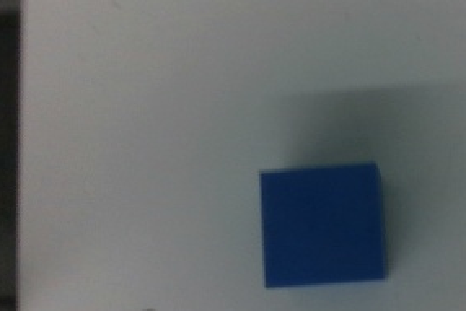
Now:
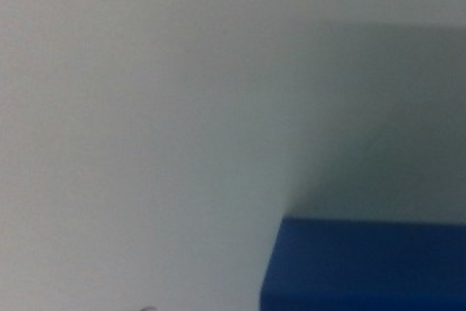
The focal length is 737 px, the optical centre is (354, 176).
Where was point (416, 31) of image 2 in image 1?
[347, 104]
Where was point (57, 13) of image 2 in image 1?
[184, 118]
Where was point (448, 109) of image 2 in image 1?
[367, 137]
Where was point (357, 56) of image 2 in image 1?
[321, 118]
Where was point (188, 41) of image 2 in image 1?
[242, 122]
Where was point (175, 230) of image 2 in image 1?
[241, 213]
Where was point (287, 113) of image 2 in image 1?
[290, 149]
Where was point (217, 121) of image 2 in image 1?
[258, 157]
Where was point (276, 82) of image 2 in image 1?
[284, 135]
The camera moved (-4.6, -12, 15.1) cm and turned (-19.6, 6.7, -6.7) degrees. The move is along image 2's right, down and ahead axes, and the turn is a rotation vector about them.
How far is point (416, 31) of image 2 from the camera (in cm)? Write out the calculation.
In image 1: (347, 104)
Lens distortion: small
Corrected for the turn = (347, 104) rotated by (19.6, -6.7, 6.7) degrees = (280, -178)
Shift in y = -178 − 31 = -209 px
Pixels from centre = -178 − 176 = -354 px
Depth = (focal length × move down − pixels from centre × move ahead) ÷ shift = (737 × (-12) − (-354) × 15.1) ÷ (-209) = (-8844 − (-5345.4)) ÷ (-209) = -3498.6 ÷ (-209) = 16.7 cm
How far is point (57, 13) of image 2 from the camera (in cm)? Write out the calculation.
In image 1: (184, 118)
Lens distortion: small
Corrected for the turn = (184, 118) rotated by (19.6, -6.7, 6.7) degrees = (93, -190)
Shift in y = -190 − 13 = -203 px
Pixels from centre = -190 − 176 = -366 px
Depth = (focal length × move down − pixels from centre × move ahead) ÷ shift = (737 × (-12) − (-366) × 15.1) ÷ (-203) = (-8844 − (-5526.6)) ÷ (-203) = -3317.4 ÷ (-203) = 16.3 cm
